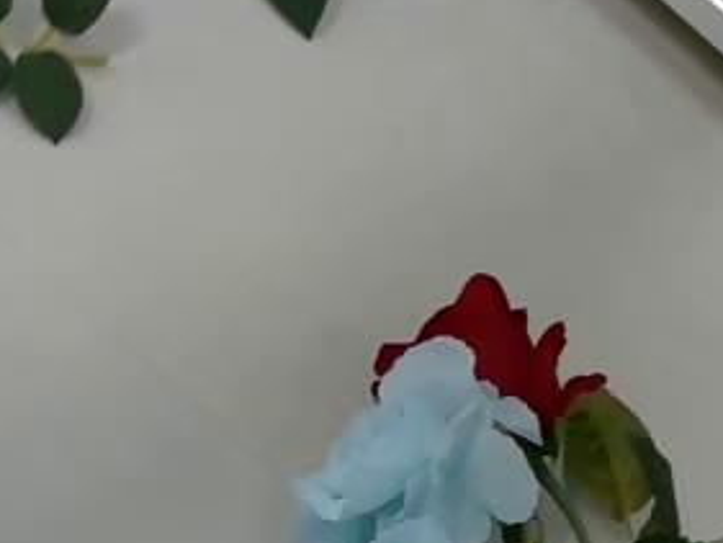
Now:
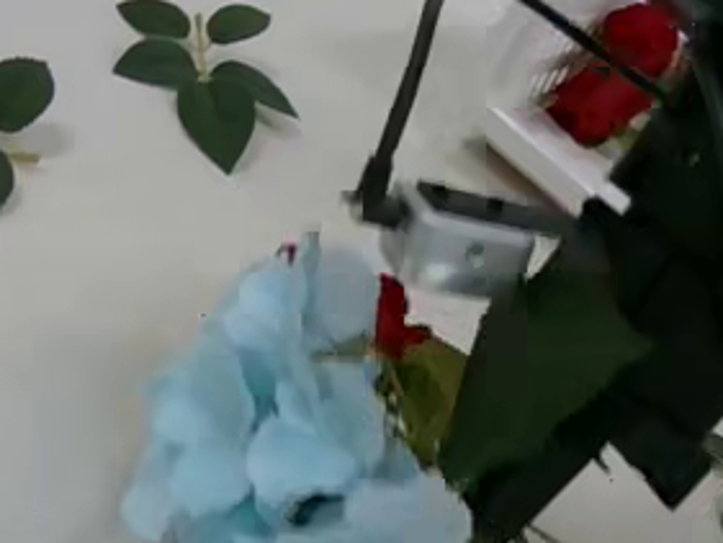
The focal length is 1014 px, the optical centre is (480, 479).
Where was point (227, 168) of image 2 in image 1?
[308, 31]
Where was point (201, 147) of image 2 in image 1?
[279, 8]
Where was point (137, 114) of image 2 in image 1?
out of view
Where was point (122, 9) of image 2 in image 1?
out of view
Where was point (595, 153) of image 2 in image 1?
out of view
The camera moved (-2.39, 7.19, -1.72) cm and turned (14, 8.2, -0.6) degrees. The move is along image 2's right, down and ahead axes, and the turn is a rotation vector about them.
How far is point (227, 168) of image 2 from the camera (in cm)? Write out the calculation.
In image 1: (308, 31)
Lens distortion: small
With the camera's turn undone = (308, 31) rotated by (-14, -8.2, 0.6) degrees = (175, 291)
Parallax in y = 291 - 168 = 123 px
Pixels from centre = 291 - 479 = -188 px
Depth = (focal length * move down - pixels from centre * move ahead) / parallax = (1014 * 7.19 - (-188) * (-1.72)) / 123 = (7290.66 - 323.36) / 123 = 6967.3 / 123 = 56.6 cm
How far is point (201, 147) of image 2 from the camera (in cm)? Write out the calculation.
In image 1: (279, 8)
Lens distortion: small
With the camera's turn undone = (279, 8) rotated by (-14, -8.2, 0.6) degrees = (148, 270)
Parallax in y = 270 - 147 = 123 px
Pixels from centre = 270 - 479 = -209 px
Depth = (focal length * move down - pixels from centre * move ahead) / parallax = (1014 * 7.19 - (-209) * (-1.72)) / 123 = (7290.66 - 359.48) / 123 = 6931.18 / 123 = 56.4 cm
